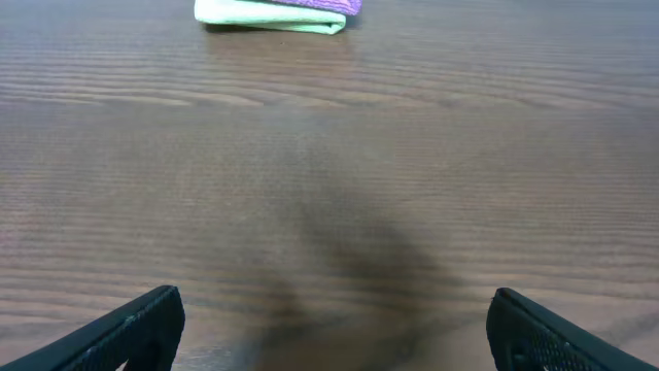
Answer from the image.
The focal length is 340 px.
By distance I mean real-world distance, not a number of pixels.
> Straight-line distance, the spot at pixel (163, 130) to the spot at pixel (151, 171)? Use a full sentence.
Going straight from the spot at pixel (163, 130) to the spot at pixel (151, 171) covers 4.3 centimetres.
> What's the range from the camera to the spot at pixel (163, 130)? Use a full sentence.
The depth of the spot at pixel (163, 130) is 27.3 centimetres.
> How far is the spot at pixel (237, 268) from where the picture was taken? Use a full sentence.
The estimated depth of the spot at pixel (237, 268) from the camera is 20.7 centimetres.
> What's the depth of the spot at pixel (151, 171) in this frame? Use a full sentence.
The distance from the camera to the spot at pixel (151, 171) is 24.8 centimetres.
